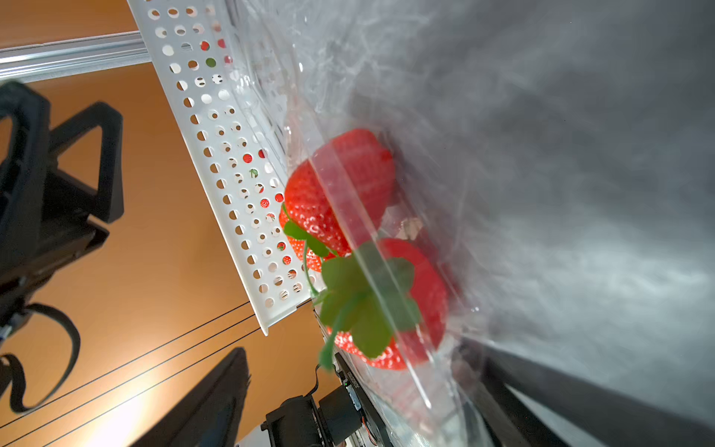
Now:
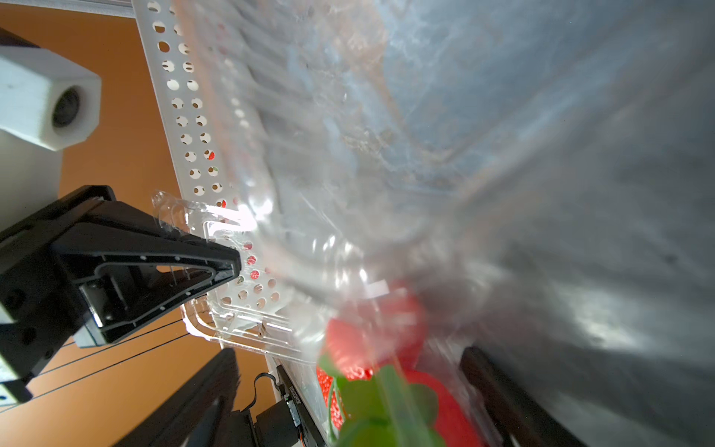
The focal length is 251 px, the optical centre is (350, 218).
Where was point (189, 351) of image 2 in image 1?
[259, 346]
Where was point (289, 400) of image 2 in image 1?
[348, 385]
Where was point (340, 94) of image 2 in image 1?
[307, 16]
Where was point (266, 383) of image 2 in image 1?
[330, 373]
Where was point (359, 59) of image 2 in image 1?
out of view
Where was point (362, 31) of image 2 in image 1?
out of view
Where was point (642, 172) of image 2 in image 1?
out of view
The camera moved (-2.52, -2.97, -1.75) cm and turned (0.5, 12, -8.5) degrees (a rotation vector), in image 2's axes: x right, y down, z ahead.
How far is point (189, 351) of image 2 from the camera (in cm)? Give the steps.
In image 1: (259, 346)
Lens distortion: small, but non-square pixels can throw off triangulation
Depth ≈ 60.7 cm
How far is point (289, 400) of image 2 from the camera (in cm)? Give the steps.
In image 1: (348, 385)
Lens distortion: small, but non-square pixels can throw off triangulation
Depth ≈ 41.4 cm
